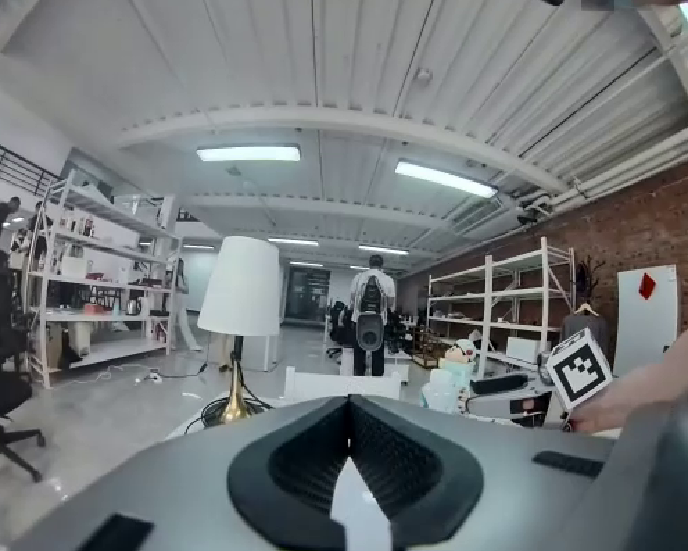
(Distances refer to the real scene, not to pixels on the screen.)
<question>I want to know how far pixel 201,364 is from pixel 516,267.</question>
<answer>Roughly 15.8 feet.</answer>
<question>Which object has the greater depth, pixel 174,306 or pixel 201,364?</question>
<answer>Pixel 174,306 is the farther one.</answer>
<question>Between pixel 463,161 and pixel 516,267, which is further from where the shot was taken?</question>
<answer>I'd go with pixel 516,267.</answer>
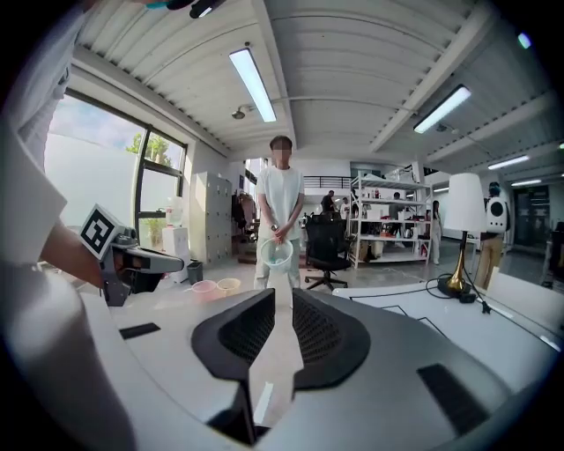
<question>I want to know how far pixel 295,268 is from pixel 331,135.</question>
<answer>Roughly 9.7 feet.</answer>
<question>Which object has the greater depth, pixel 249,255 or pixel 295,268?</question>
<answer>Pixel 249,255 is the farther one.</answer>
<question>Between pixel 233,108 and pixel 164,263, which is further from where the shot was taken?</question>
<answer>I'd go with pixel 233,108.</answer>
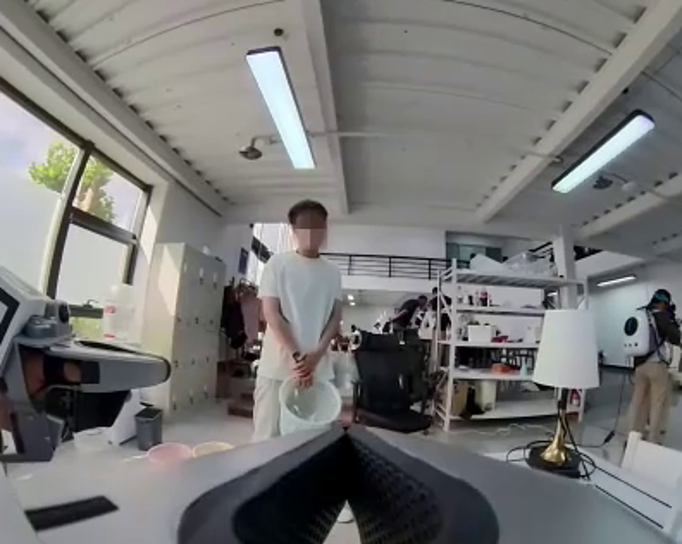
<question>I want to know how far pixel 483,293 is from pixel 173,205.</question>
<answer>Roughly 12.6 feet.</answer>
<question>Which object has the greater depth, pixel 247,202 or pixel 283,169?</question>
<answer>Pixel 247,202 is the farther one.</answer>
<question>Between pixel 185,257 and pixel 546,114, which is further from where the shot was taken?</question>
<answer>I'd go with pixel 185,257.</answer>
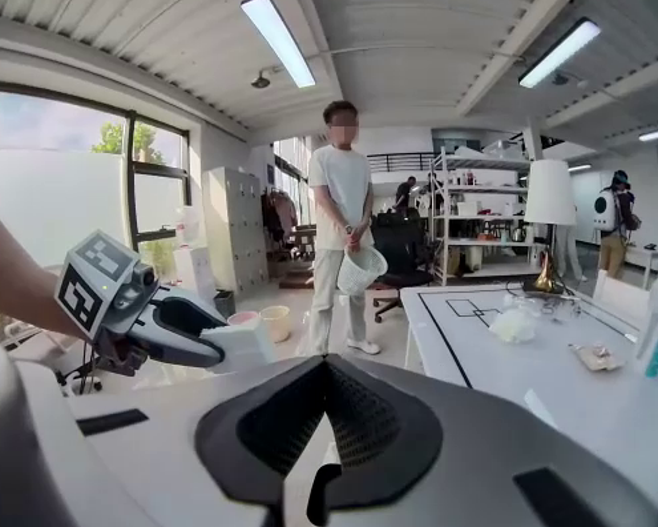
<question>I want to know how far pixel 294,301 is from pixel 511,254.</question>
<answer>Roughly 13.2 feet.</answer>
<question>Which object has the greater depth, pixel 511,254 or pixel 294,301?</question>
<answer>Pixel 511,254 is the farther one.</answer>
